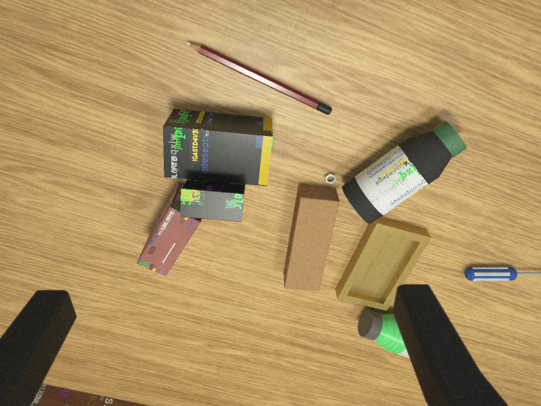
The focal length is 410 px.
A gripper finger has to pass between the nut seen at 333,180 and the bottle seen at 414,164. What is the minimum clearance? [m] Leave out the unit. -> 0.008
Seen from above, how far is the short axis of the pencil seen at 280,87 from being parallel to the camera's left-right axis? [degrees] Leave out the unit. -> 63
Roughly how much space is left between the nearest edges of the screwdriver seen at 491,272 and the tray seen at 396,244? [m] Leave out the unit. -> 0.063
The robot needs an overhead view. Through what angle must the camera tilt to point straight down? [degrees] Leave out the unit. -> 30
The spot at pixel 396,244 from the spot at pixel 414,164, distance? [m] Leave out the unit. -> 0.111
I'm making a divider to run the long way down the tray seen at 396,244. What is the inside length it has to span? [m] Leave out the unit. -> 0.087
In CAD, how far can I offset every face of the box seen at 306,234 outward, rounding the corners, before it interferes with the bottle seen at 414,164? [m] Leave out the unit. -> 0.008
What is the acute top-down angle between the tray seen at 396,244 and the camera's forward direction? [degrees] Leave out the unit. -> 19
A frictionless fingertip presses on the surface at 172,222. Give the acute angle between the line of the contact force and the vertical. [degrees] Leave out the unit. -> 0
